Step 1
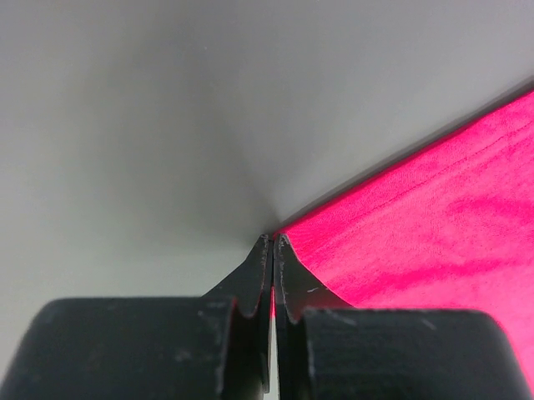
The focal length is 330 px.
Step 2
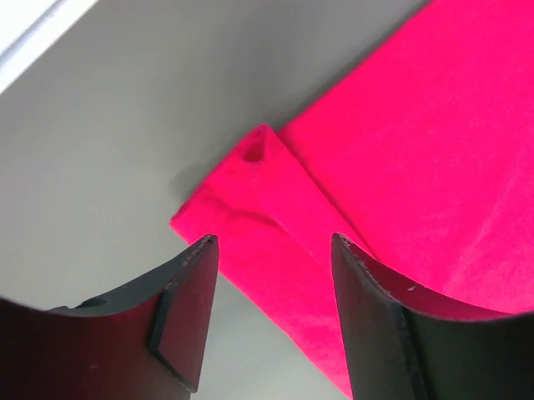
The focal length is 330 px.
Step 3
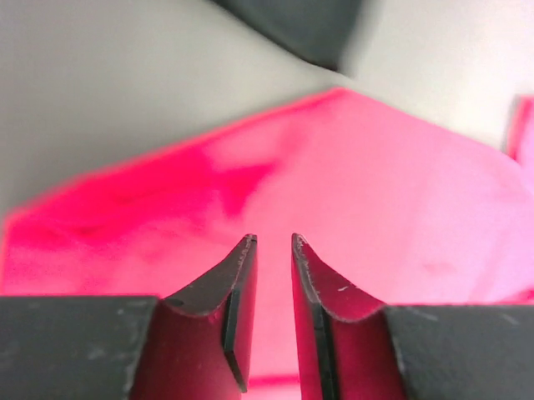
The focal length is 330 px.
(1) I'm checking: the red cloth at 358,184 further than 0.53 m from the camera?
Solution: Nope
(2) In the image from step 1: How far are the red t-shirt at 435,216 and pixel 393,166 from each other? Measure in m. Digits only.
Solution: 0.042
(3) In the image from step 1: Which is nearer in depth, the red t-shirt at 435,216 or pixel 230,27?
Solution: pixel 230,27
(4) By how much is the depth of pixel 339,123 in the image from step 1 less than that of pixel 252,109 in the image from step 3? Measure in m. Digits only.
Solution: 0.064
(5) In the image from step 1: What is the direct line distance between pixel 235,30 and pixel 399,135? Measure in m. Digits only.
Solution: 0.082
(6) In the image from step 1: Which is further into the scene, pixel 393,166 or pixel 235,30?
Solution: pixel 393,166
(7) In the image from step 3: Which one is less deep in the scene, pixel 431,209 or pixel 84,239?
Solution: pixel 84,239
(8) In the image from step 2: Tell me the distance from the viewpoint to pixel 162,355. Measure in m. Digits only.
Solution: 0.078
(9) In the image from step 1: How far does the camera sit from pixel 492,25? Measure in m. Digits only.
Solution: 0.128
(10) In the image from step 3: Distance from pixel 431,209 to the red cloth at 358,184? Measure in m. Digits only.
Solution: 0.089
